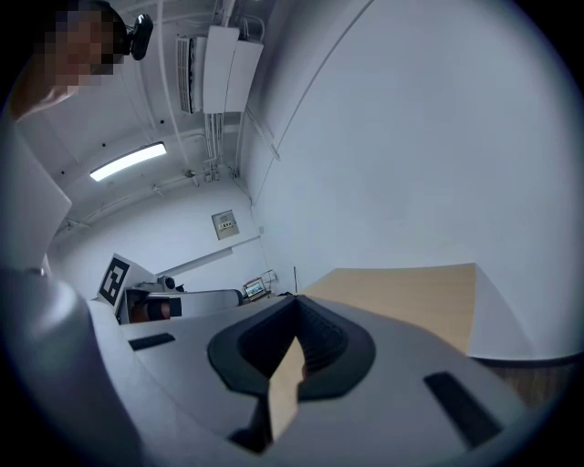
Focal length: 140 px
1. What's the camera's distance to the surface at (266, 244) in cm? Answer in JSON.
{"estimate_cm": 274.7}
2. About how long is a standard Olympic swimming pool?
50 metres
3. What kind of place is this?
An indoor room with plain walls
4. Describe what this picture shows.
A tilted wide-angle view from a gripper shows a room with a tan flat surface, a black-and-white marker, a lit ceiling lamp and part of a person at the top left.
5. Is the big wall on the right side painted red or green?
White
